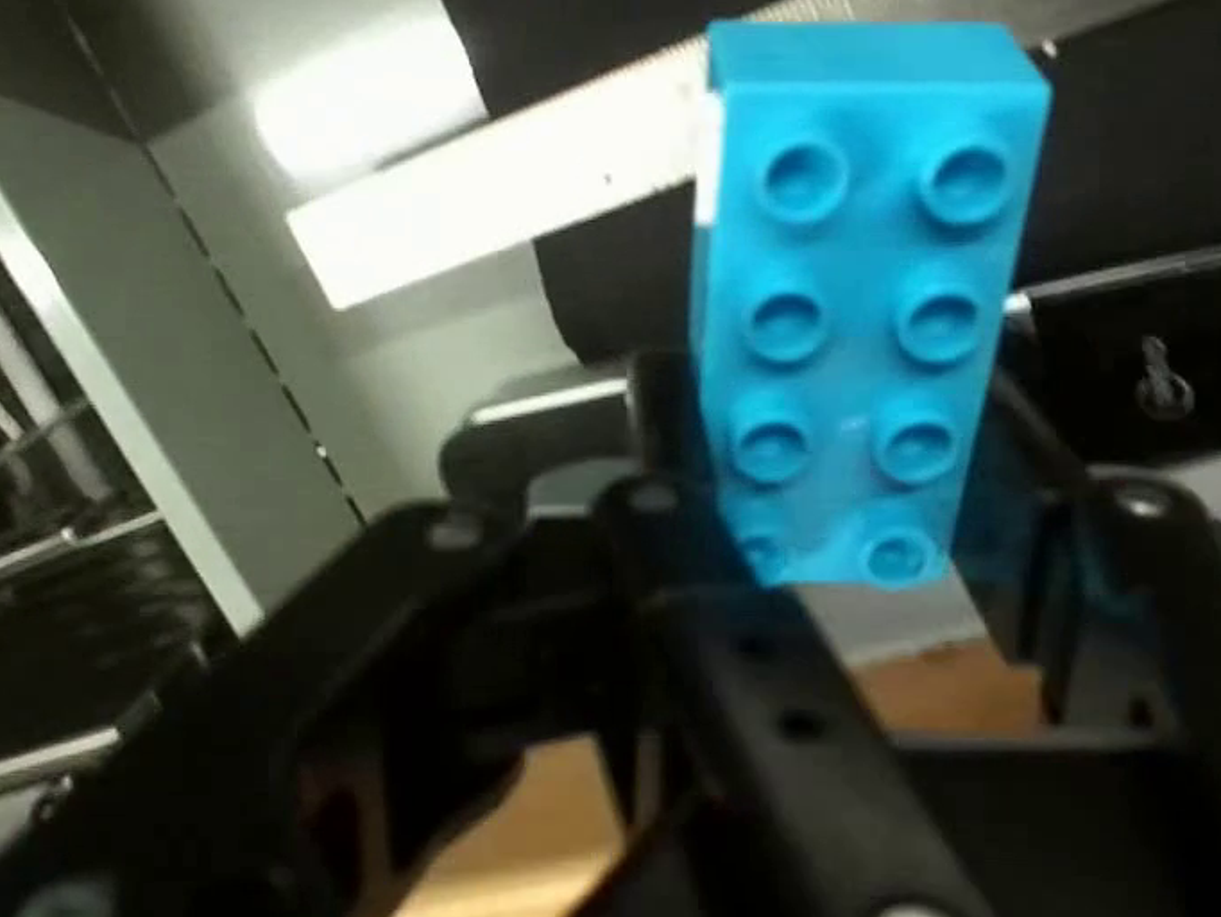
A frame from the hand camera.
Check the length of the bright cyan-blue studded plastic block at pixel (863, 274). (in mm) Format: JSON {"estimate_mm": 66}
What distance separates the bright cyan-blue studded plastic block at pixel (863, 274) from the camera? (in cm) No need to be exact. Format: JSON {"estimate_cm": 14}
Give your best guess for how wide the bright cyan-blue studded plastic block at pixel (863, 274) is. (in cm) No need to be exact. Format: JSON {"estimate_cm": 3}
